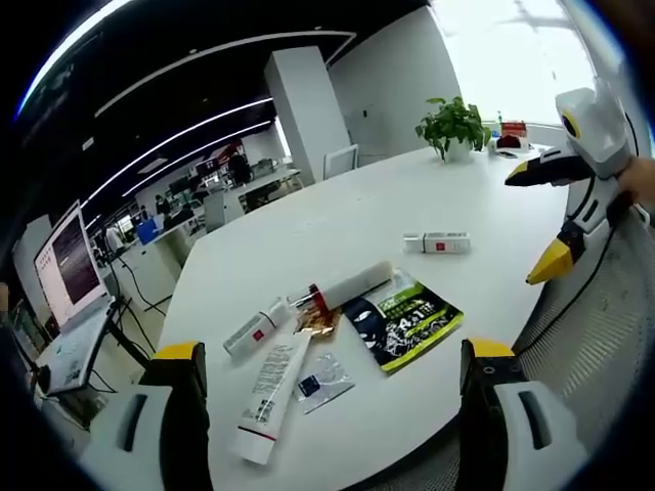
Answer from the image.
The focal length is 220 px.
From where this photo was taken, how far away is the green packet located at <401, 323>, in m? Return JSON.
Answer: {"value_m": 0.244}
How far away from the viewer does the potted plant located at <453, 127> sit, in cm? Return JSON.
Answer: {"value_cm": 77.0}
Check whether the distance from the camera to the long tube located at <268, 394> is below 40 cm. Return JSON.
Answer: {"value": true}
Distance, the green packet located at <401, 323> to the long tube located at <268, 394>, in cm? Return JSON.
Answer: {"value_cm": 17.6}
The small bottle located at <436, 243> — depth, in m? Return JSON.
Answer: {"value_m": 0.340}
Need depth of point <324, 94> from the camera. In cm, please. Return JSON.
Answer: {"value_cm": 254.0}
